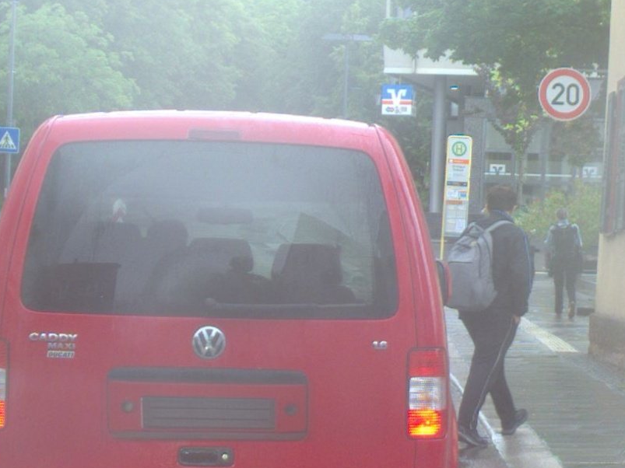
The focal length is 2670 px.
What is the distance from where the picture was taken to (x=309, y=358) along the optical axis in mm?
8549

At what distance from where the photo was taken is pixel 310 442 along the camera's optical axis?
337 inches

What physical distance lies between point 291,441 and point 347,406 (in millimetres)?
213

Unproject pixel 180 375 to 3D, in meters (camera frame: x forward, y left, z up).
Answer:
(8.57, 0.42, -0.45)

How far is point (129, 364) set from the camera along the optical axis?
8572 millimetres

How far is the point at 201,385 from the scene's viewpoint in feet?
28.1

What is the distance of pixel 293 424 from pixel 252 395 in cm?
16

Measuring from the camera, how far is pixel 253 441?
28.1ft

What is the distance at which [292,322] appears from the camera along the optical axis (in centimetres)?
864

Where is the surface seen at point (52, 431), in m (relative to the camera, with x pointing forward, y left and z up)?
(8.61, 0.84, -0.63)

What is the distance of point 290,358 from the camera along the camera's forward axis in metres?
8.56

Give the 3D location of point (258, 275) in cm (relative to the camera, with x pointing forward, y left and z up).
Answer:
(860, 17, -13)

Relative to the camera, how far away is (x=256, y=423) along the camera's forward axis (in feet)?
28.2

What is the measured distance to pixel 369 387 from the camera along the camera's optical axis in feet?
28.2
